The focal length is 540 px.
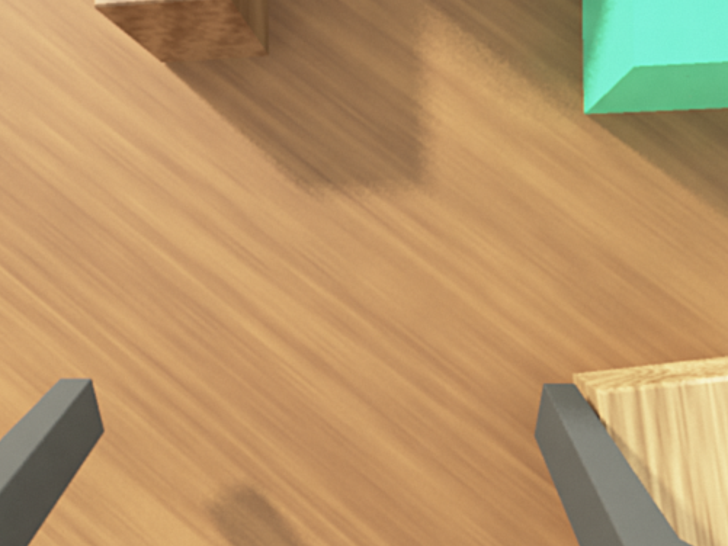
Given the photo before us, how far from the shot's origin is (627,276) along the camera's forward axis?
0.395 feet

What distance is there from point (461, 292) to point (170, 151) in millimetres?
78

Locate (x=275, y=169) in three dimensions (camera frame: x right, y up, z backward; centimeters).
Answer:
(-2.1, 2.5, -12.9)

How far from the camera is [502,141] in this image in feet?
0.404

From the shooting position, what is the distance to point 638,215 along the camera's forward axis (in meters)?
0.120

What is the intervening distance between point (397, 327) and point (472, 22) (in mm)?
73

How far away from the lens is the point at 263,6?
4.89 inches

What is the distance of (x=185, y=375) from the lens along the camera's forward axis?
0.430 feet

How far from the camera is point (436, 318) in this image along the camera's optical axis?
0.125 meters

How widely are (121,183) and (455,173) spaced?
0.082 meters

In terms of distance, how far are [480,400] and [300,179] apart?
0.067 m

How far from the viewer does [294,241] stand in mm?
128

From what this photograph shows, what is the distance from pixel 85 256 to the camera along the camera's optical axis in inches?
5.26

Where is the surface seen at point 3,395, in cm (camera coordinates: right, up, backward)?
(-9.1, -3.1, -13.6)
